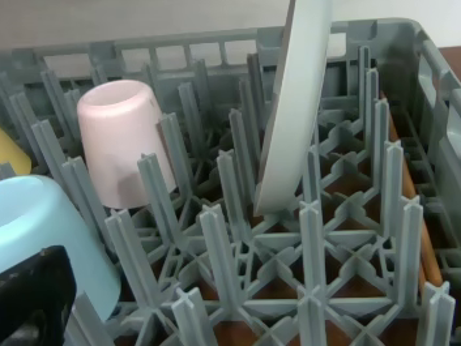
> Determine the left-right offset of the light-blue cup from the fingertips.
132 millimeters to the left, approximately.
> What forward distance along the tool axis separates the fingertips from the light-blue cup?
Looks like 95 millimeters.
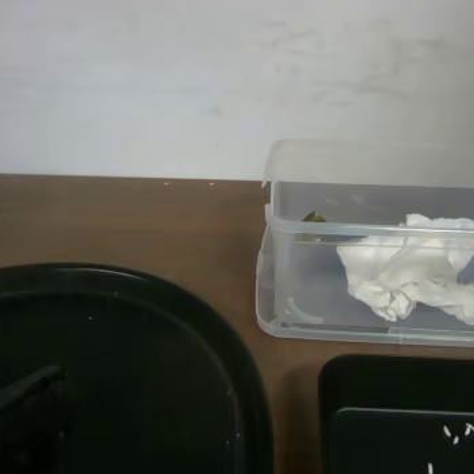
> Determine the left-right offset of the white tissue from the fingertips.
95 millimeters to the right, approximately.
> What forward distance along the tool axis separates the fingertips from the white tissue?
Looks like 222 millimeters.
